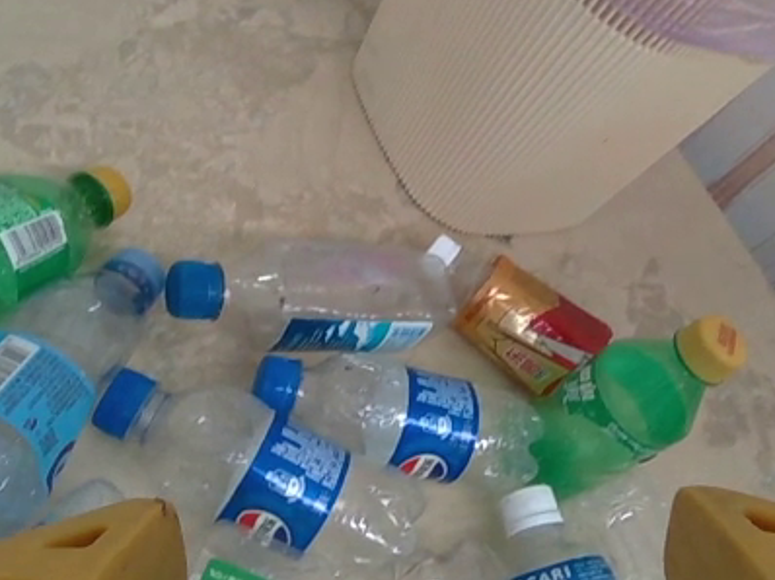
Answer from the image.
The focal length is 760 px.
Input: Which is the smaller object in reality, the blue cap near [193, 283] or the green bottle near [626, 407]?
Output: the blue cap
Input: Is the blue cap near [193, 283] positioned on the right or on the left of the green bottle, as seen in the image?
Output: left
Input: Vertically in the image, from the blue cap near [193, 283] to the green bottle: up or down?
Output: down
